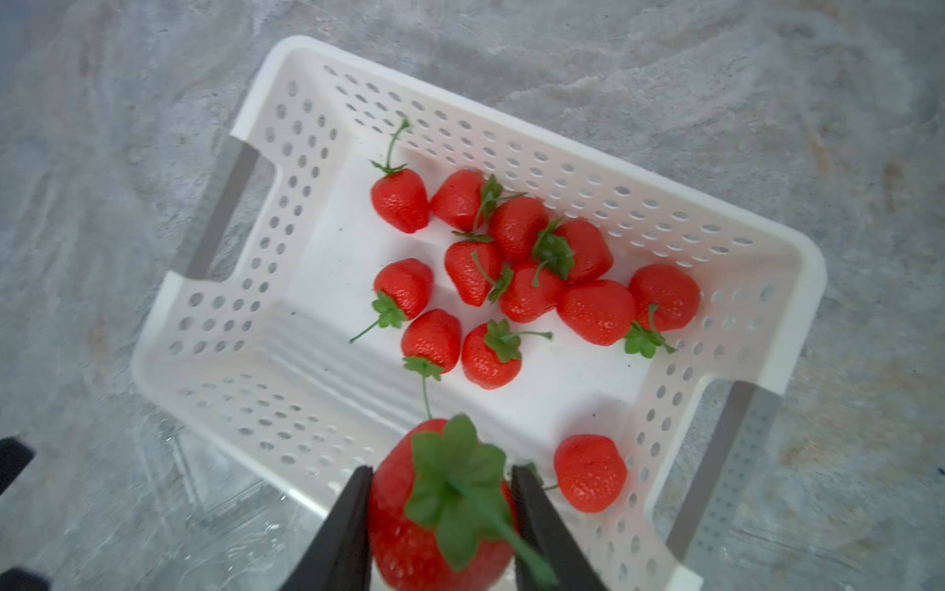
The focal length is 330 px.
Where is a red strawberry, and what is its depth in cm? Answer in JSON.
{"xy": [398, 193], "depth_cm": 22.6}
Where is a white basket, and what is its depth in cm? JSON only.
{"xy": [247, 360], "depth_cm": 25.6}
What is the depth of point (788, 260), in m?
0.152
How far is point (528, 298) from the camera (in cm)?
21.3
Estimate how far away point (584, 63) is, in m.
0.253
